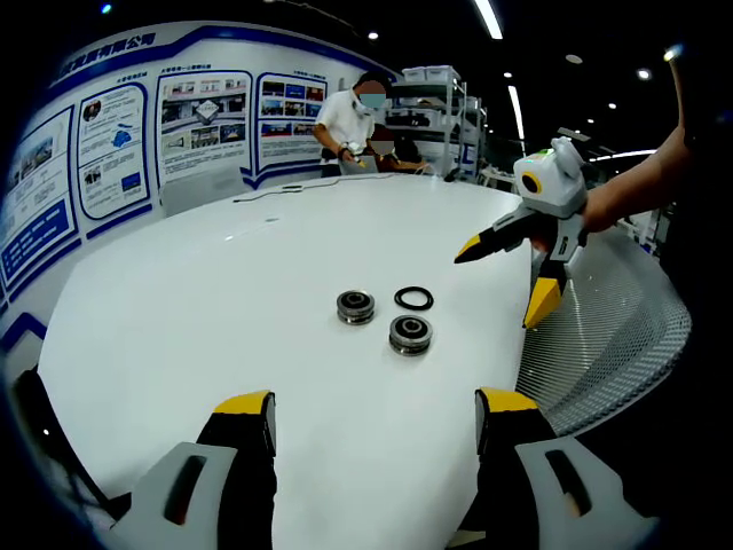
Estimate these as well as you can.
distance from camera to the spot at pixel [259, 262] (inches): 14.9
depth of the spot at pixel [302, 124] (inches): 88.6
the spot at pixel [505, 270] camera distance (inches): 15.0
measured depth of the spot at pixel [320, 356] (inches): 8.5
